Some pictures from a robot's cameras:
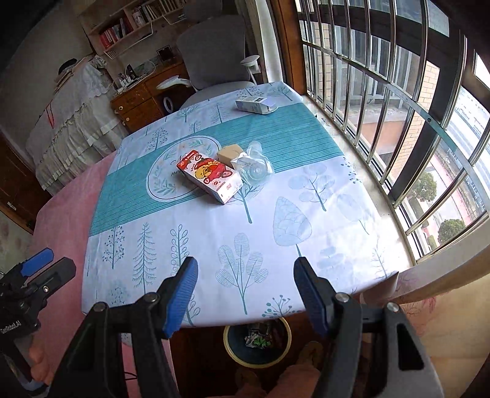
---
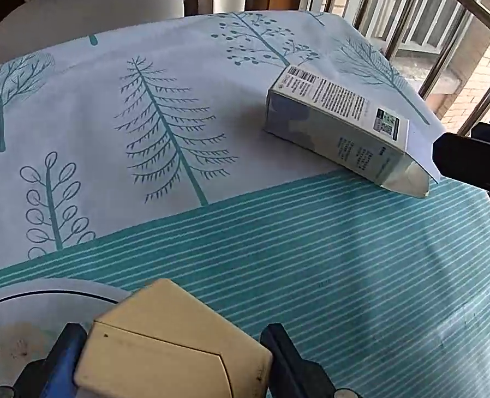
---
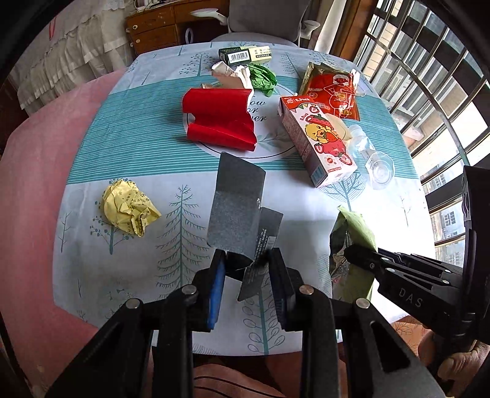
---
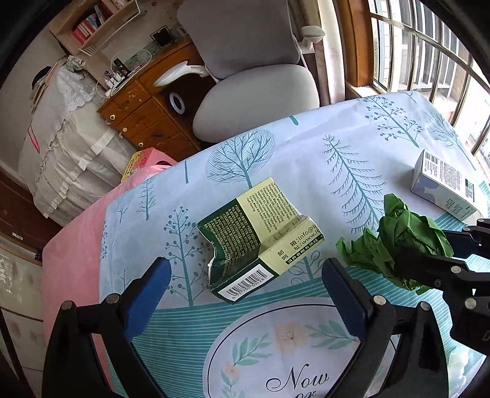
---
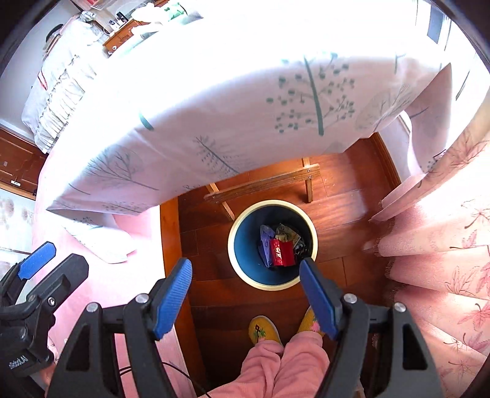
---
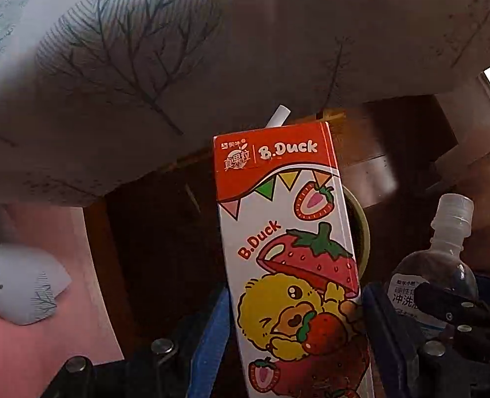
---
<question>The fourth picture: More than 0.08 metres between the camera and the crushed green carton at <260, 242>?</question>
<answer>yes</answer>
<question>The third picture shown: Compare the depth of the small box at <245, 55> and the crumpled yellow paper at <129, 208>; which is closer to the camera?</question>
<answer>crumpled yellow paper</answer>
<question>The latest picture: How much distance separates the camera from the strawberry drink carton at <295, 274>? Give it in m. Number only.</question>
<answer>0.110</answer>
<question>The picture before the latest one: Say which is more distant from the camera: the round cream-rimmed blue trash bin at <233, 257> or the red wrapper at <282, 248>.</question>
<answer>red wrapper</answer>
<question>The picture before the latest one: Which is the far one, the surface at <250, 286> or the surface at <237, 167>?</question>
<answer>surface at <250, 286></answer>
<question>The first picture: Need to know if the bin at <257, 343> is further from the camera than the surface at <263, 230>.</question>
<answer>yes</answer>
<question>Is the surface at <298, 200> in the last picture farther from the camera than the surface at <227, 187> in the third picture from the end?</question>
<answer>no</answer>
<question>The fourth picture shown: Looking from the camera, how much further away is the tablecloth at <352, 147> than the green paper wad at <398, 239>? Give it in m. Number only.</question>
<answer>0.096</answer>
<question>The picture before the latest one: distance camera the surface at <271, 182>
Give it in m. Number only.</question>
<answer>0.613</answer>
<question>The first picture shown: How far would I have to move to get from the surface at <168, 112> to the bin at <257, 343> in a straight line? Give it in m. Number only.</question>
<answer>1.686</answer>
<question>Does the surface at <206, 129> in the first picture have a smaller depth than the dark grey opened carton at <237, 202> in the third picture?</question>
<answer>no</answer>
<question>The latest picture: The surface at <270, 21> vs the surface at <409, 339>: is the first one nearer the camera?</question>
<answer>no</answer>
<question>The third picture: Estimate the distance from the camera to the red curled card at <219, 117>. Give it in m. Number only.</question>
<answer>0.219</answer>
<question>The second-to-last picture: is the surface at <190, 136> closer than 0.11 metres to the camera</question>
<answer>no</answer>
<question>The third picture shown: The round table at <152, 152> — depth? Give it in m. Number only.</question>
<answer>0.239</answer>
